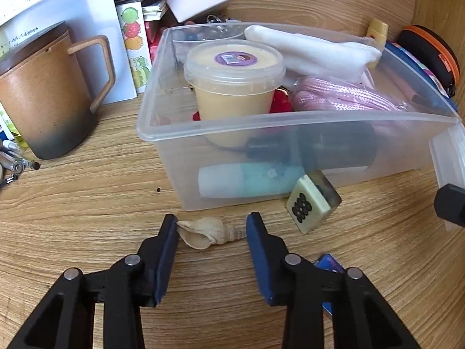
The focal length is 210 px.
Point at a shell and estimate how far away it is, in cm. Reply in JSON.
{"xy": [208, 232], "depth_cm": 11.4}
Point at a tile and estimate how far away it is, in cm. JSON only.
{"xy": [311, 207], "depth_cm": 10.5}
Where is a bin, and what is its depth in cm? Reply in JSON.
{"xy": [282, 123], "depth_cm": 7.8}
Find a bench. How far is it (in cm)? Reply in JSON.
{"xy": [68, 205], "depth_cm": 13.9}
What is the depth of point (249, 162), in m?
0.099
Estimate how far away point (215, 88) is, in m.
0.116
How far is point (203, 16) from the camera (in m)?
0.208
